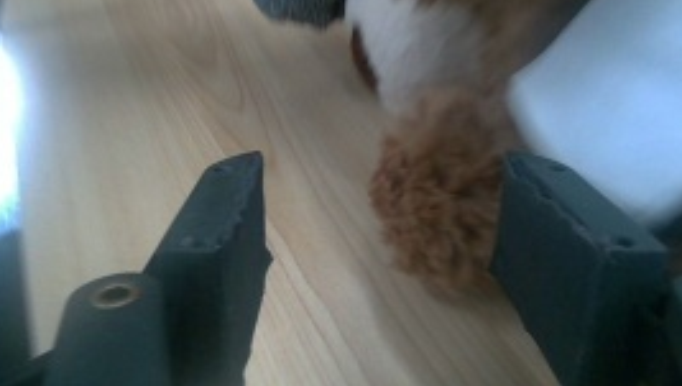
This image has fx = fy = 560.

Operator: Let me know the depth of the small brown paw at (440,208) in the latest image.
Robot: Somewhere near 16.7 centimeters.
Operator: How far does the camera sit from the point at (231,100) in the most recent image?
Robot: The camera is 25.5 centimeters from the point at (231,100) in the most recent image.
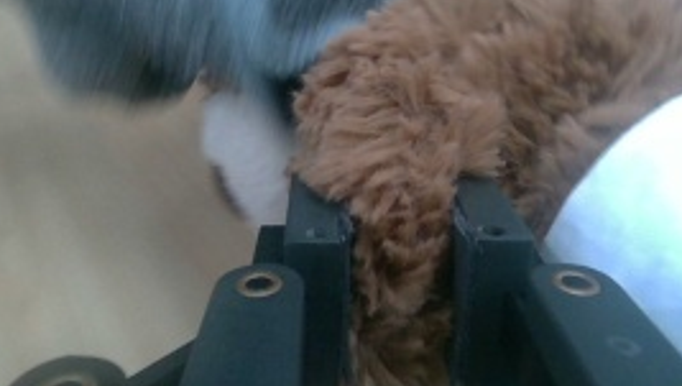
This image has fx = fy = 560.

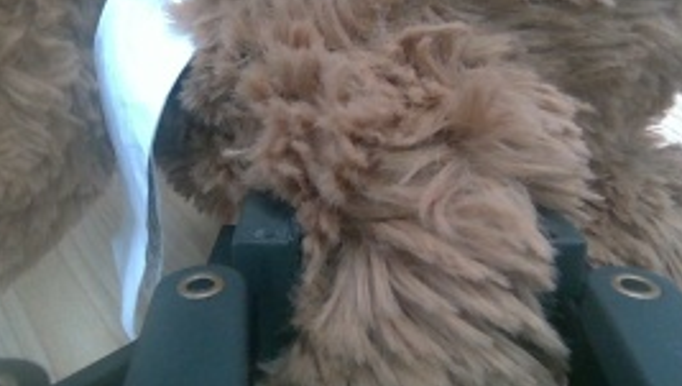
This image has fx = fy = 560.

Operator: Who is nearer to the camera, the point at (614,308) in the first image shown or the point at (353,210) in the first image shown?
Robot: The point at (614,308) in the first image shown.
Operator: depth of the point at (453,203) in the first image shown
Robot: 16.5 centimeters.
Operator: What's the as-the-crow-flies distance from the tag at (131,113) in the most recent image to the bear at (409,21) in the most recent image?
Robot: Roughly 5.1 centimeters.
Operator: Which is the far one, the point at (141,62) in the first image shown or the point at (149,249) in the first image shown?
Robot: Looks like the point at (141,62) in the first image shown.
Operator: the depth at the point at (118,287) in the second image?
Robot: Close to 20.8 centimeters.
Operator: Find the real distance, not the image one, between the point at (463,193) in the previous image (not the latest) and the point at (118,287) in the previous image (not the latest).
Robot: ~16.2 centimeters
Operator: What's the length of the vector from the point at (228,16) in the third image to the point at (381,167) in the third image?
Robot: Around 3.4 centimeters.
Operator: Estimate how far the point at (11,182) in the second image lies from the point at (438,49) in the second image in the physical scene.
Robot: Around 22.7 centimeters, point to point.
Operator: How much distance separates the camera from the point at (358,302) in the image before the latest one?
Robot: That's 8.7 centimeters.
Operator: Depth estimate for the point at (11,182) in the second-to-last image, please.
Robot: Roughly 24.9 centimeters.
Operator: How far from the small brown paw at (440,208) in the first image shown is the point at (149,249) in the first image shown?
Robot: Roughly 10.9 centimeters.
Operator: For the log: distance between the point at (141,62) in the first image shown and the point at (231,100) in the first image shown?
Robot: They're about 6.6 centimeters apart.
